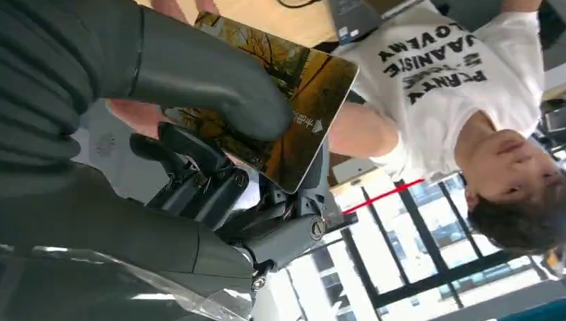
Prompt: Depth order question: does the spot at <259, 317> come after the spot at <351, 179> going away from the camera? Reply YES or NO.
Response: YES

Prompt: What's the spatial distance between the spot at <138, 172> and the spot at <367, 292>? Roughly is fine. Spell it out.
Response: fourteen feet

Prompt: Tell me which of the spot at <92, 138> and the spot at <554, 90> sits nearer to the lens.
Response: the spot at <92, 138>

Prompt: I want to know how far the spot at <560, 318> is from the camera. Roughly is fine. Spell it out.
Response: ten feet

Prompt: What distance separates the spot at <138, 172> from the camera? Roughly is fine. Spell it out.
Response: four feet

